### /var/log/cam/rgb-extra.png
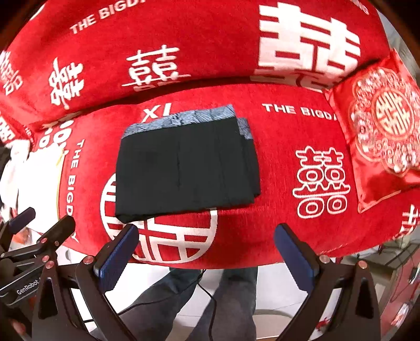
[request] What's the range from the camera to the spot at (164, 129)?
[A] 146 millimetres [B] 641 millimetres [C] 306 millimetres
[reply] C
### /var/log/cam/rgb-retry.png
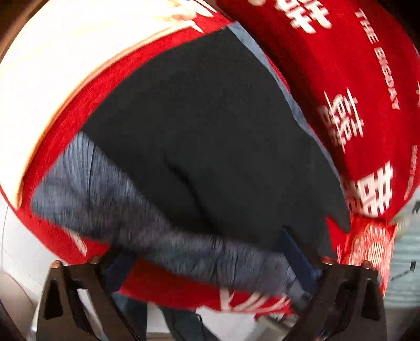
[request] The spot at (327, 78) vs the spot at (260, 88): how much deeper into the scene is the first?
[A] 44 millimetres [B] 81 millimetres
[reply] A
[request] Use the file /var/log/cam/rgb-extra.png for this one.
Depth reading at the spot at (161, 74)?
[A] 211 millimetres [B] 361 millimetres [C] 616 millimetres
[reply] B
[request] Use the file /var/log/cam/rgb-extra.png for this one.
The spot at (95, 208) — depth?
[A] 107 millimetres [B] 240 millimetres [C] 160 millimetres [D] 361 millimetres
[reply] D
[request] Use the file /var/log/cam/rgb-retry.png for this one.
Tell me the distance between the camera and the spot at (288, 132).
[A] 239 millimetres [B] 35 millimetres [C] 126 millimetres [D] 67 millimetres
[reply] A
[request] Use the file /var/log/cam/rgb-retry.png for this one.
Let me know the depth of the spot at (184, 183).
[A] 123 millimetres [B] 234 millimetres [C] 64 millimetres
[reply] A
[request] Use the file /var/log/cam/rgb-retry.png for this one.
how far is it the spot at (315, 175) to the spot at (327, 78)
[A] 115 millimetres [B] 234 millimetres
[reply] B
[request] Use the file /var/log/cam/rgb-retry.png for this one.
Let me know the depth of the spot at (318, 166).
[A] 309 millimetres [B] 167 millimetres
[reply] A
